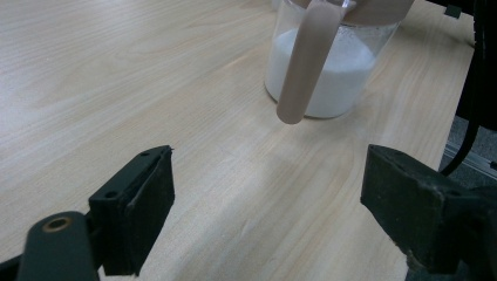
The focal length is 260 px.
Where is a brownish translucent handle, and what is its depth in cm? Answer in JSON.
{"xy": [324, 15], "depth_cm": 11.9}
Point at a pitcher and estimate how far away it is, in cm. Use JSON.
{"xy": [332, 35], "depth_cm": 12.2}
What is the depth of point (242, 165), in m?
0.16
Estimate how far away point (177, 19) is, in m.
0.28
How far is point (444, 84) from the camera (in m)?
0.26
